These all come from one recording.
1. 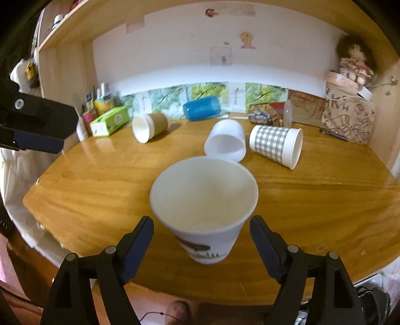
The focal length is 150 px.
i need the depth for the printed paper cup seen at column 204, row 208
about 13.1 cm

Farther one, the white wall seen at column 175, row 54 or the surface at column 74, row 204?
the white wall seen at column 175, row 54

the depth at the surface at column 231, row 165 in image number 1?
about 11.7 cm

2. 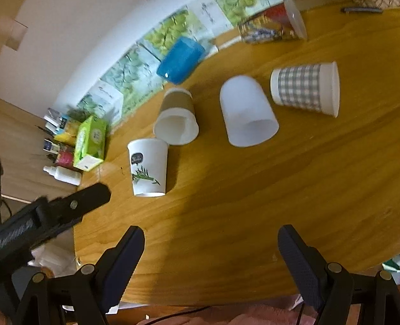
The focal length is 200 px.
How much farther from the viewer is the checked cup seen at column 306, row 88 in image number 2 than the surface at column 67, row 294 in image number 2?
about 13.3 cm

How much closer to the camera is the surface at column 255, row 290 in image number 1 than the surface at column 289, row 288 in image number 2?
7.3 cm

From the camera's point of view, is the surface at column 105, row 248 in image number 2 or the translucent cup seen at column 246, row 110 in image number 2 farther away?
the surface at column 105, row 248 in image number 2

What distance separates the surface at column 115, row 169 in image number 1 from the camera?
about 27.2 cm

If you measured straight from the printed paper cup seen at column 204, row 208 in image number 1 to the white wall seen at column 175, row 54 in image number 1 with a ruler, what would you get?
about 52.9 cm

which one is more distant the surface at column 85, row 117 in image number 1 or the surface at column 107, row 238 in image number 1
the surface at column 85, row 117 in image number 1

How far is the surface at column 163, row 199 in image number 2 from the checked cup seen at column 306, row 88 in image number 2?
about 26.8 cm

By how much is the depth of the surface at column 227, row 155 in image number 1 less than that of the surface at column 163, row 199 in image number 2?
7.7 cm

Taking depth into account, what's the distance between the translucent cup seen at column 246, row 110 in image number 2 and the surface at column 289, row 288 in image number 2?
about 22.0 cm

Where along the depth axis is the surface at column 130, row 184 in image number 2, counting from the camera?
about 38.4 cm

